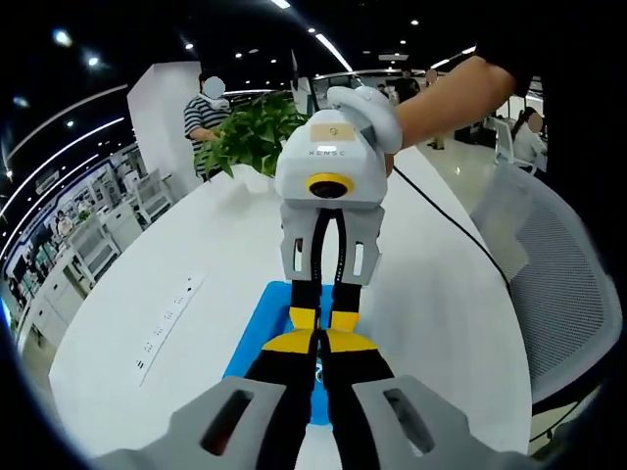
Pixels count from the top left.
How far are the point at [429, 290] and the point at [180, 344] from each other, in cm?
Approx. 41.2 cm.
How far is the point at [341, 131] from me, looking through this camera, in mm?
Approx. 104 mm.
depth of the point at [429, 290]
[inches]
Approx. 10.8 in.
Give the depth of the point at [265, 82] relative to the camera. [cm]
Approx. 395.0 cm.
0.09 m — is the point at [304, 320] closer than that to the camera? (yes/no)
No.
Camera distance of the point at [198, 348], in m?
Approx. 0.250 m.
